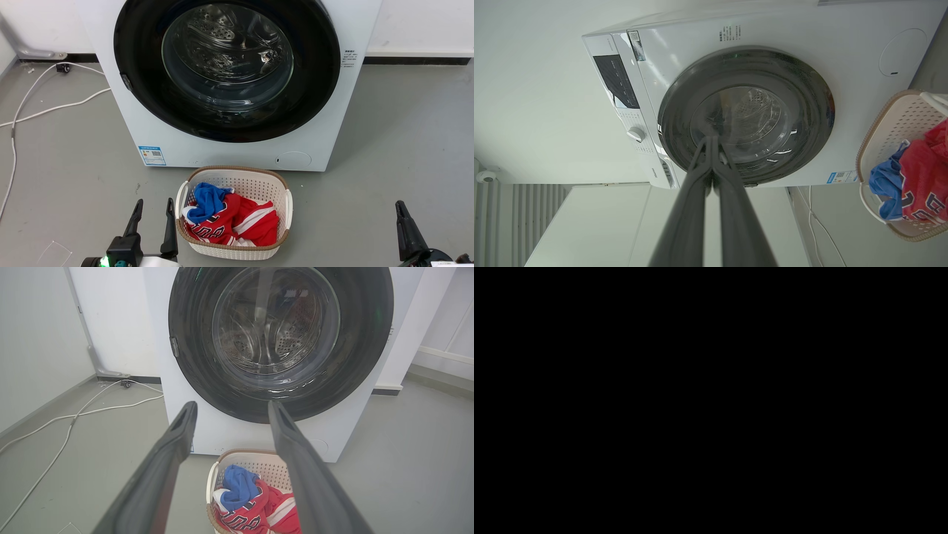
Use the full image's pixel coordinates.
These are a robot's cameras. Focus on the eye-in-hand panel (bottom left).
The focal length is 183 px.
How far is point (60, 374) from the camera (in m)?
0.927
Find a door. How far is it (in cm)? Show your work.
Location: (193, 341)
Opposite edges: (171, 345), (384, 345)
Size in pixels = 384 - 171 = 213 px
Physical size: about 48.8 cm
Depth = focal length * physical size / size in pixels = 183 * 48.8 / 213 = 41.9 cm
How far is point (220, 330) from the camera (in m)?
0.470
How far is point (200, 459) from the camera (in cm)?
70.3
